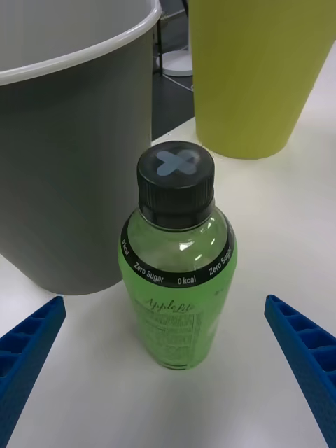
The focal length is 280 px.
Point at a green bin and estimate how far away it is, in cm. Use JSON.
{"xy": [253, 69], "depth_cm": 32.2}
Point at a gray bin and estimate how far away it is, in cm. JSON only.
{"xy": [69, 176], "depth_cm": 16.8}
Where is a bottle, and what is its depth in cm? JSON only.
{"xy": [179, 281], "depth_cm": 12.1}
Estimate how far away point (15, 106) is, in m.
0.119
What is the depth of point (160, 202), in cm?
10.2
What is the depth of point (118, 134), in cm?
17.3
